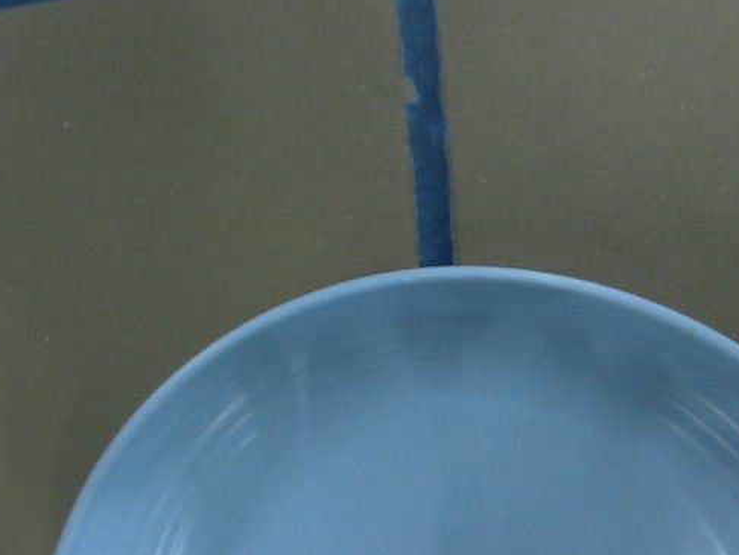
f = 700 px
depth of point (610, 76) ... 17.4 cm
3D distance between point (400, 282) and point (213, 352) ... 4.5 cm
3D dist point (610, 76) to point (677, 511) ... 10.5 cm
point (224, 82) distance from viewpoint ... 18.9 cm
distance camera to point (374, 347) ... 16.7 cm
nearer item, point (161, 285) vs point (677, 511) ... Point (677, 511)
